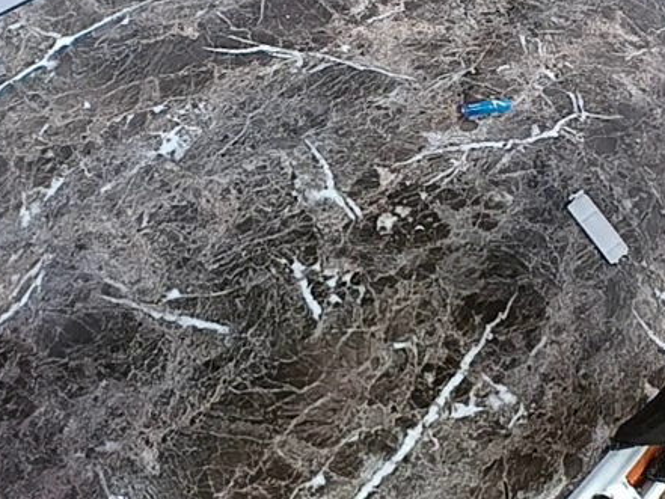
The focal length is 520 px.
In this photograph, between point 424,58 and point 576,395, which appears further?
point 424,58

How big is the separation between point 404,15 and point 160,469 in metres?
0.40

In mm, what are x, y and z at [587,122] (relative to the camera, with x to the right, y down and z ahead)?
(217, -111, 398)

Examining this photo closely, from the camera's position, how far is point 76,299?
30.0cm

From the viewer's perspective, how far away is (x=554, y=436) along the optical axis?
0.29m

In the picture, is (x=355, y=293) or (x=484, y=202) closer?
(x=355, y=293)

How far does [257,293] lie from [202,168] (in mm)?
98

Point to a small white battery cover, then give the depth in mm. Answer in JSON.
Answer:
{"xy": [599, 225], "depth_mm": 355}

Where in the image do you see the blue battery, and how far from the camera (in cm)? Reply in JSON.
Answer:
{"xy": [486, 107], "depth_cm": 38.4}

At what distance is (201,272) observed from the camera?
315 mm

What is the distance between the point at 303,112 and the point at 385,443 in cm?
23.5

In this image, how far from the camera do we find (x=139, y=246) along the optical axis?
318mm

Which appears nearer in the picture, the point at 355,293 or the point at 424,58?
the point at 355,293

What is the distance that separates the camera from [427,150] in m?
0.37

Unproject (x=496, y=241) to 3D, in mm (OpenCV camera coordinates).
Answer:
(112, -5, 342)

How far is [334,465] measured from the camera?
275 mm

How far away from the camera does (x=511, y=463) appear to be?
0.923ft

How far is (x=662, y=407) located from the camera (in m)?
0.25

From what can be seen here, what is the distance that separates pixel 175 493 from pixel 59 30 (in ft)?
1.26
